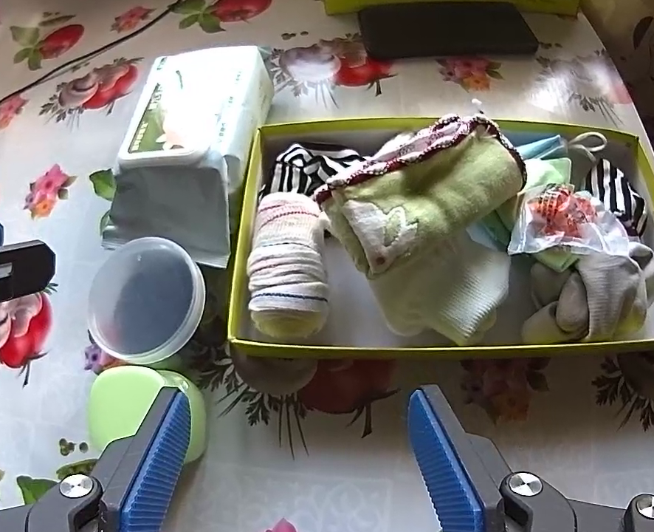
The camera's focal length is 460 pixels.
Query: How far away does the rolled striped sock at <287, 267> sit from the point where this was shot, in millimetres?
Result: Approx. 241 millimetres
Query: At which pixel can you see the small green case, and how far away, in millimetres?
Result: <119, 403>, 202 millimetres
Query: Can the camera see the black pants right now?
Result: No
Query: Please tell me the depth of the surface at <649, 80> as seen from the camera. Measure in millimetres.
Result: Approx. 398 millimetres
Query: Point to a yellow-green shallow box.
Result: <453, 349>
